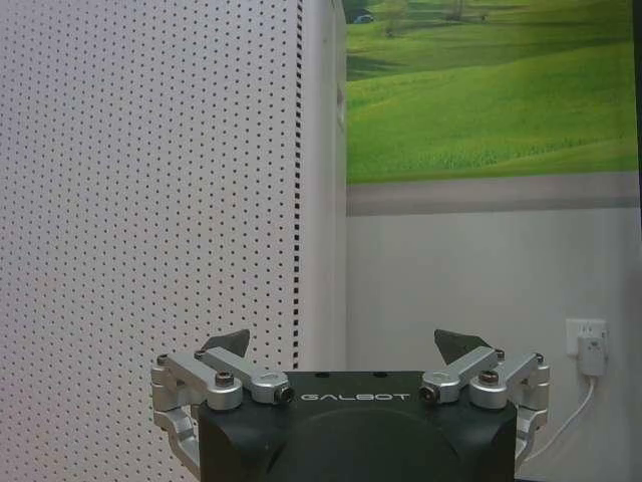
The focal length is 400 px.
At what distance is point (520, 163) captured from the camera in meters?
0.952

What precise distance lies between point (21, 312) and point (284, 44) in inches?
22.13

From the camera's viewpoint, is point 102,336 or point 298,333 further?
point 102,336

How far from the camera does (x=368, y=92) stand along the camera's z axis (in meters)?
1.043

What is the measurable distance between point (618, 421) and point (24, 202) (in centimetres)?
124.9

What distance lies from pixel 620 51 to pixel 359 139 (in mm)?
638

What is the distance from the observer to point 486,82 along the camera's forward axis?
97.9 centimetres

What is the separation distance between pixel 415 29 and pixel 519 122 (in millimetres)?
361

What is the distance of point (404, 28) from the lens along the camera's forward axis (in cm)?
103.1

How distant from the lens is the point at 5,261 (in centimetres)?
61.4

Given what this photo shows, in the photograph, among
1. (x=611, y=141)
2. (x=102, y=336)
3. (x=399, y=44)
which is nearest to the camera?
(x=102, y=336)

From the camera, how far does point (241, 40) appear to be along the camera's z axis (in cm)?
55.0

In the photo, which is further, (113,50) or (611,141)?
(611,141)

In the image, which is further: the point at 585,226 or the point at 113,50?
the point at 585,226

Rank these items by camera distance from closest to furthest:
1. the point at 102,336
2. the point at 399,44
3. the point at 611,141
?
the point at 102,336 < the point at 611,141 < the point at 399,44

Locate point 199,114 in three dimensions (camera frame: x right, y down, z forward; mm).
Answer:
(-176, -190, 557)

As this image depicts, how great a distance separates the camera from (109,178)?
1.913 ft

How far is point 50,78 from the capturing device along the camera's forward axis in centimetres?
61.8

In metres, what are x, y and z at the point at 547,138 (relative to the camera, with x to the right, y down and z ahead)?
(0.541, -0.267, 0.942)

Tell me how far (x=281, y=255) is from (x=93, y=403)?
13.87 inches

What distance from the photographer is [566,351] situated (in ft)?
2.975

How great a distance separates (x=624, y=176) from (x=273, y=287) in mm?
880

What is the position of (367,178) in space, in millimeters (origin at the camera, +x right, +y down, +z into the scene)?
(117, -184, 1031)
